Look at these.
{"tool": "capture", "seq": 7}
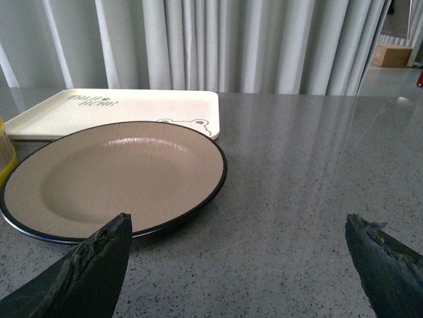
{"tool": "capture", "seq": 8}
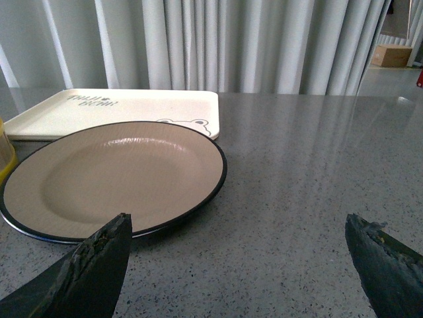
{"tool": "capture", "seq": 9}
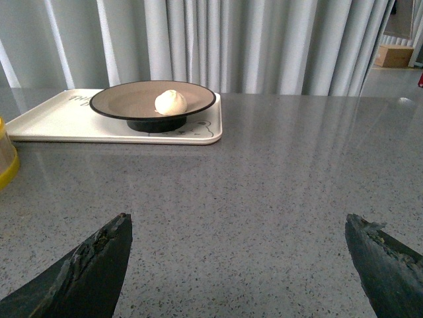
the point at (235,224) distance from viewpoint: 0.277m
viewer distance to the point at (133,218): 0.283m
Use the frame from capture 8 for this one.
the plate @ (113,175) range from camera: 0.319m
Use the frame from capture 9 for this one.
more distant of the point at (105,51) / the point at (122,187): the point at (105,51)
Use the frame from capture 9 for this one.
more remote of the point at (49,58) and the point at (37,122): the point at (49,58)
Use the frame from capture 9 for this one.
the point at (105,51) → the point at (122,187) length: 0.465m
